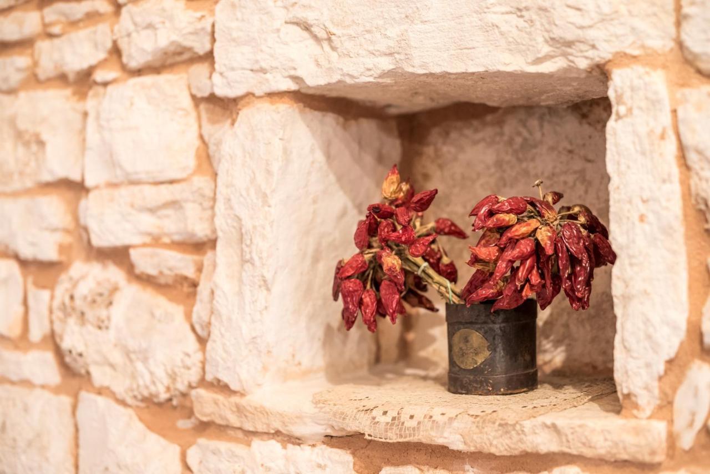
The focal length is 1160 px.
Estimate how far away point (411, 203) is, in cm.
131.8
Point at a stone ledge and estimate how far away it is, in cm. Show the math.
Pixel: (444, 417)
Endpoints: (192, 399), (664, 431)
Span in the image = √((664 - 192)² + (431 - 399)²) = 473 px
Physical span ≈ 50.2 cm
Depth = focal length · physical span / span in the image = 1160 · 50.2 / 473 = 123.1 cm
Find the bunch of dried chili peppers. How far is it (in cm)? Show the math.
Pixel: (395, 257)
Endpoints: (365, 324), (426, 190)
Span in the image = √((426 - 365)² + (324 - 190)²) = 147 px
Physical span ≈ 16.7 cm
Depth = focal length · physical span / span in the image = 1160 · 16.7 / 147 = 131.8 cm
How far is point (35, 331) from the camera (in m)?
1.568
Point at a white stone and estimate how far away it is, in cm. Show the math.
Pixel: (643, 233)
Endpoints: (638, 66), (649, 413)
Span in the image = √((649 - 638)² + (413 - 66)²) = 347 px
Physical span ≈ 33.9 cm
Depth = focal length · physical span / span in the image = 1160 · 33.9 / 347 = 113.3 cm
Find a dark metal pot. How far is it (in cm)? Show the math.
Pixel: (492, 349)
Endpoints: (446, 309), (536, 387)
Span in the image = √((536 - 446)² + (387 - 309)²) = 119 px
Physical span ≈ 13.2 cm
Depth = focal length · physical span / span in the image = 1160 · 13.2 / 119 = 128.7 cm
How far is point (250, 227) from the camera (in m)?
1.345
